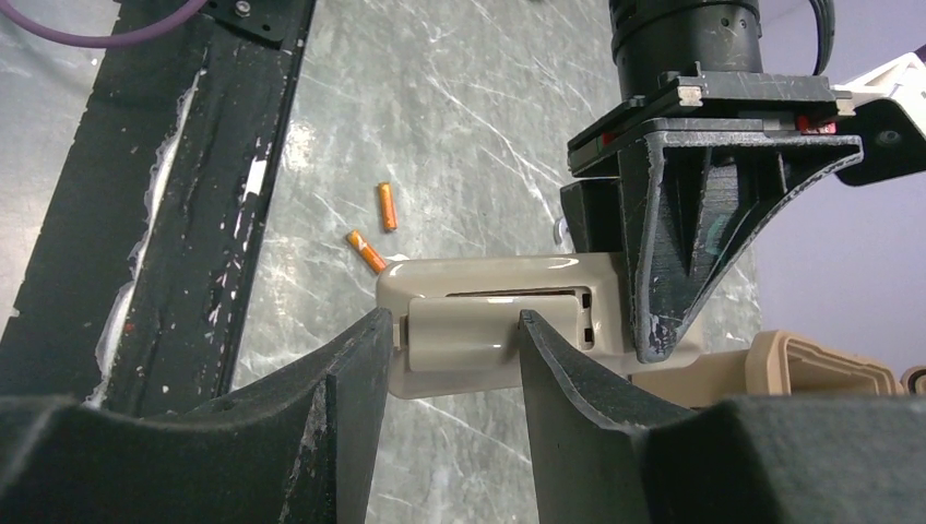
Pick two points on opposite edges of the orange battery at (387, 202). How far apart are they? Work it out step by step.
Real span ≈ 4.4 cm
Edges: (385, 182), (391, 231)
Apparent span = √((391 - 385)² + (231 - 182)²) = 49 px
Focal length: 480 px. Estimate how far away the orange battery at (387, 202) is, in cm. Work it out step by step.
Distance = focal length · real span / apparent span = 480 · 4.4 / 49 = 43.1 cm
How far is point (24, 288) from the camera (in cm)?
28.0
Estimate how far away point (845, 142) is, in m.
0.181
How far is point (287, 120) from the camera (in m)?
0.393
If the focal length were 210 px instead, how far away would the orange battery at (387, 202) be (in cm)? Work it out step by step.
Distance = focal length · real span / apparent span = 210 · 4.4 / 49 = 18.9 cm
